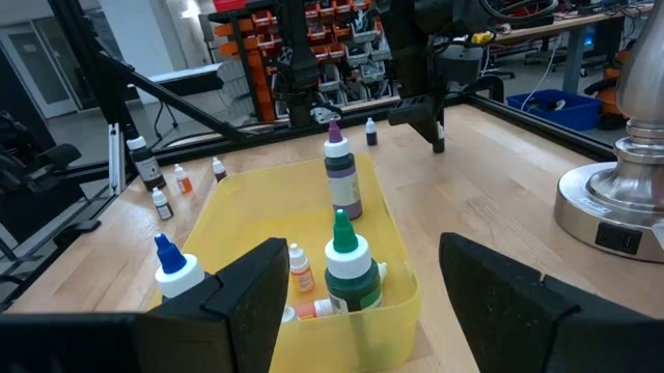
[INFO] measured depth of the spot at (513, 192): 0.398 m
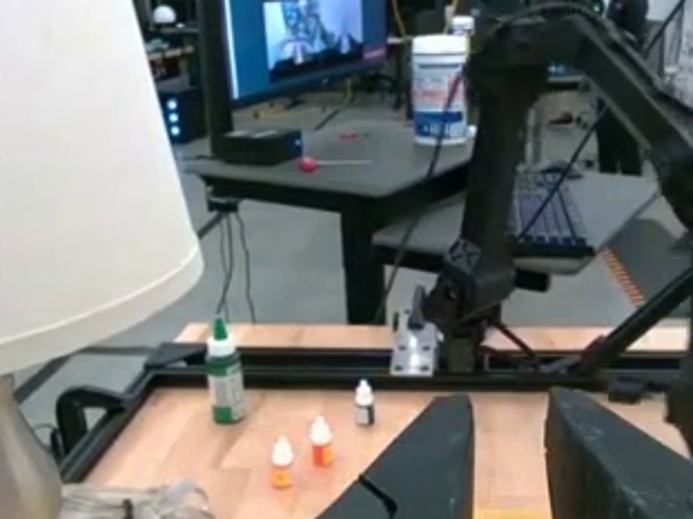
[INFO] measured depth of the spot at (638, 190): 1.355 m
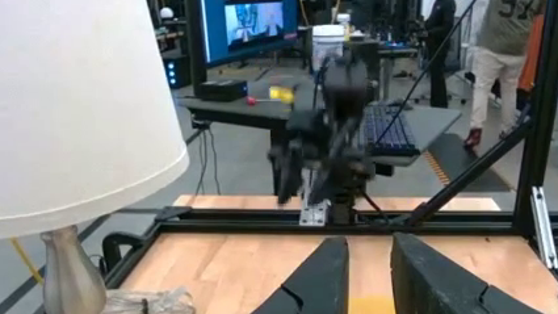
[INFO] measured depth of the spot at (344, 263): 0.085 m
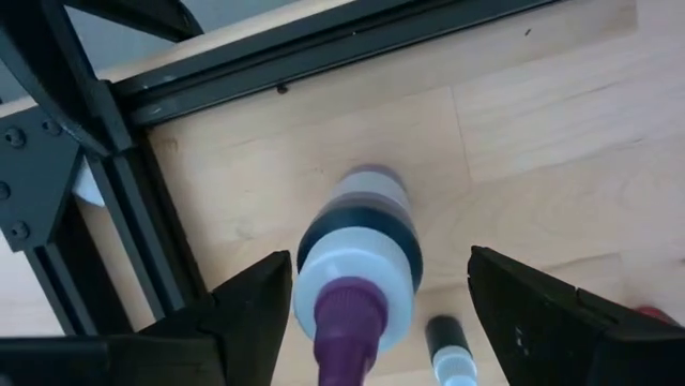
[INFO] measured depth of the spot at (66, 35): 0.132 m
